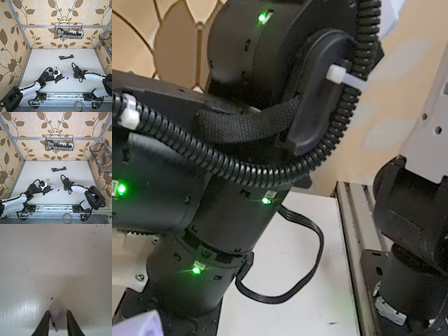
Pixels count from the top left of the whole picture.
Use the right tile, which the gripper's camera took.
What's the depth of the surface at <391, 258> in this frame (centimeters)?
Approximately 41.9 centimeters
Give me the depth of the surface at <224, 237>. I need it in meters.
Approximately 0.227 meters
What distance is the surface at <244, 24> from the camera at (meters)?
Approximately 0.223 meters
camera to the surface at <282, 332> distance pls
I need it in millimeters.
Approximately 396 millimeters
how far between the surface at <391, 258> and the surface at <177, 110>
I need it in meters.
Approximately 0.294 meters
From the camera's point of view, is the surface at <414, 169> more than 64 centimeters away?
No
